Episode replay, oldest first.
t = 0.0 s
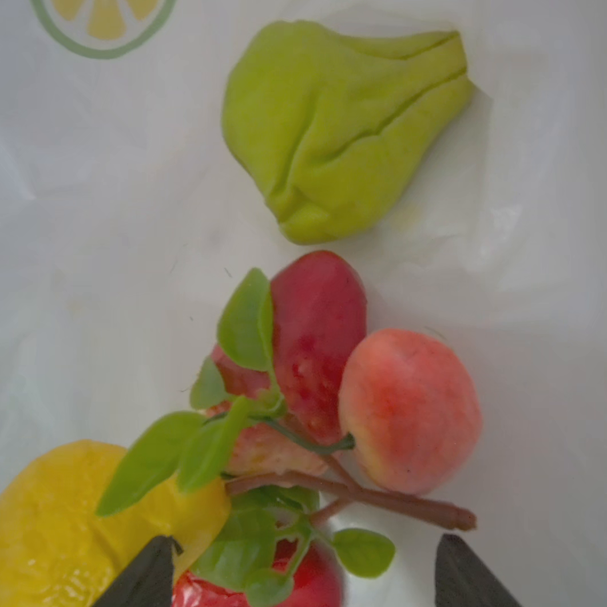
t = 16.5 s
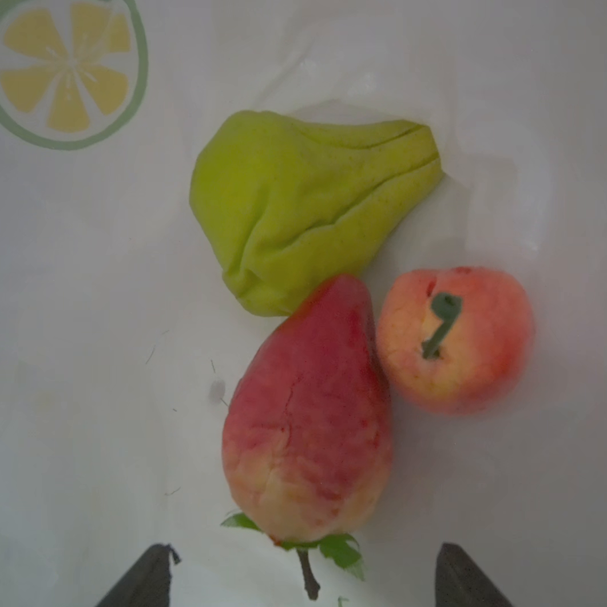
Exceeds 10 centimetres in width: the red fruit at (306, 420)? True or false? false
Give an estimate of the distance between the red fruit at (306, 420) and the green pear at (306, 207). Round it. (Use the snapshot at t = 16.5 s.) 6 centimetres
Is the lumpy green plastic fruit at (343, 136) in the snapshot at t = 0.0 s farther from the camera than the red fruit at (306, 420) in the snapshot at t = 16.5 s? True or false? true
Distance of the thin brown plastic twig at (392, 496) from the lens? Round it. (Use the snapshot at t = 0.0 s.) 11 centimetres
